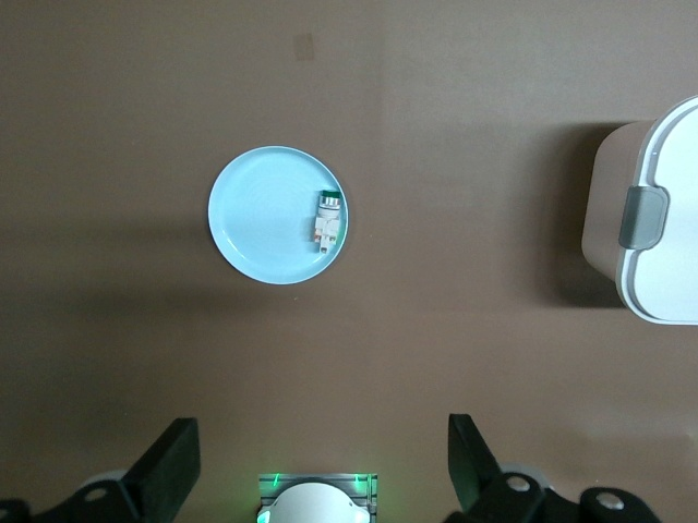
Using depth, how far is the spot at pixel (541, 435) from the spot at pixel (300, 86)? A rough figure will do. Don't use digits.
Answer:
sixty-four centimetres
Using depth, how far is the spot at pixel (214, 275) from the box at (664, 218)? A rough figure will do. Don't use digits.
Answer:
fifty-five centimetres
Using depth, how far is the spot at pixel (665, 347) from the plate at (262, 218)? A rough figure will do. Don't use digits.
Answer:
sixty-three centimetres
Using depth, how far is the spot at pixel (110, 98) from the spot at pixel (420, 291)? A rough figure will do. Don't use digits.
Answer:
forty-eight centimetres
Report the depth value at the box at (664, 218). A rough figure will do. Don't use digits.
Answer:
forty-two centimetres
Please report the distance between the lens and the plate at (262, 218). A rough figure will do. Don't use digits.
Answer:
fifty-seven centimetres
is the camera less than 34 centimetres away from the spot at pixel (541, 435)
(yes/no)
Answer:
no
